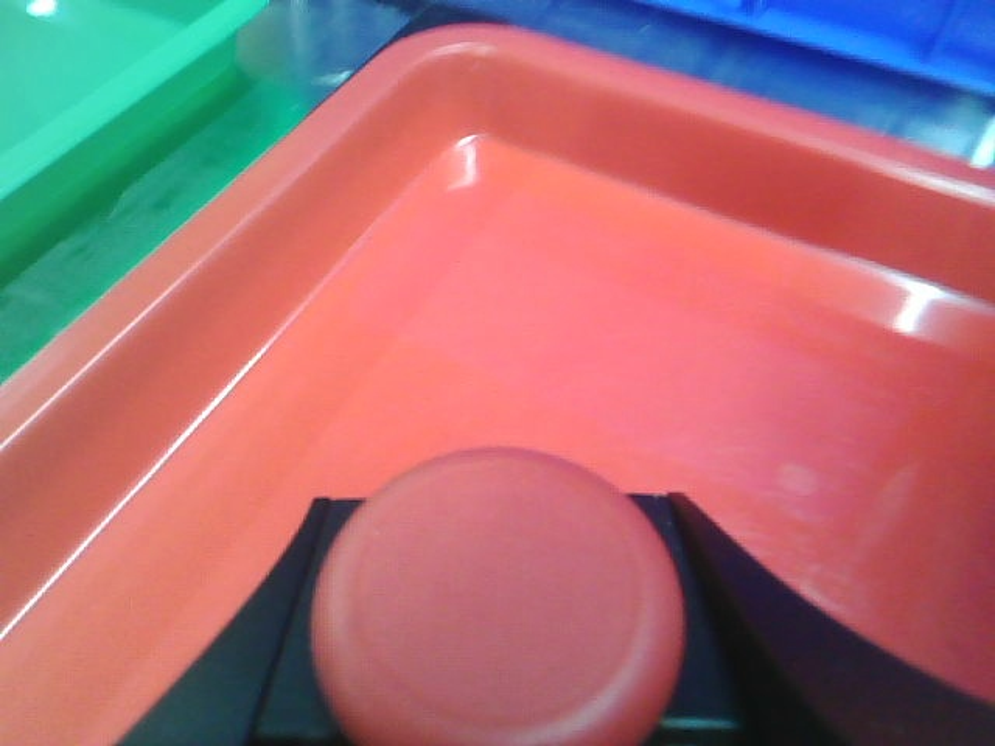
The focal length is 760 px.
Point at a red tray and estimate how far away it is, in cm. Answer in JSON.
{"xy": [664, 280], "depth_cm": 22.5}
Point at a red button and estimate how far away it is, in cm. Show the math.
Pixel: (499, 605)
Edges: (316, 597), (681, 597)
Size in pixels = 681 - 316 = 365 px
Physical size ≈ 3.8 cm
Depth = focal length · physical size / size in pixels = 760 · 3.8 / 365 = 7.9 cm
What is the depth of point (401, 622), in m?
0.076
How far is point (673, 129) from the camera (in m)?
0.226
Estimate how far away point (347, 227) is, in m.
0.229
